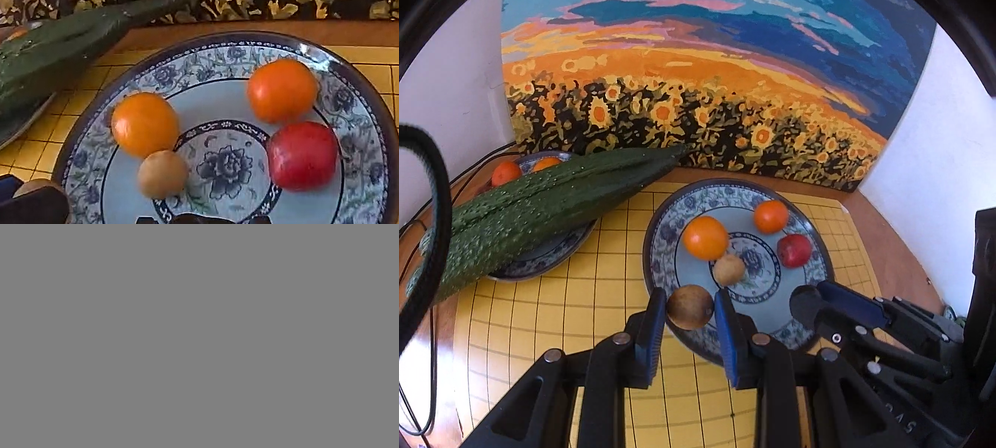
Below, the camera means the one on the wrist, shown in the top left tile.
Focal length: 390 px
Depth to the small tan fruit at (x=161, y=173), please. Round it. Around 18 centimeters
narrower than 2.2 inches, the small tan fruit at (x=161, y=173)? Yes
